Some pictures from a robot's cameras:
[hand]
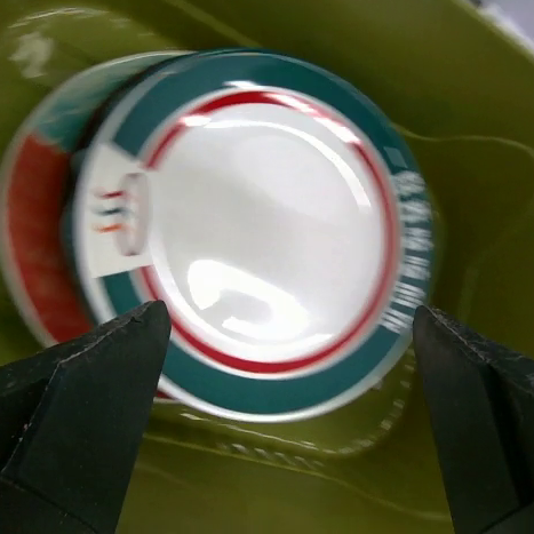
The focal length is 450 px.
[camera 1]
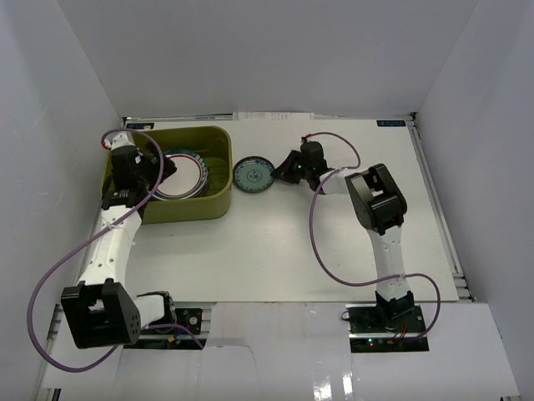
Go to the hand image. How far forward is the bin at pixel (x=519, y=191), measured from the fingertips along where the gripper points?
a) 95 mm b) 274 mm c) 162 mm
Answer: c
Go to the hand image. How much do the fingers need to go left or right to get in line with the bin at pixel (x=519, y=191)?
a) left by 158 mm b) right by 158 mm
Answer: b
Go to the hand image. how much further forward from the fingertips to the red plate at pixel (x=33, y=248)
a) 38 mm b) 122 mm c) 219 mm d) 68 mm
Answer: d
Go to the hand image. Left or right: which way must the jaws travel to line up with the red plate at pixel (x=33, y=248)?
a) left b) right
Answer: a
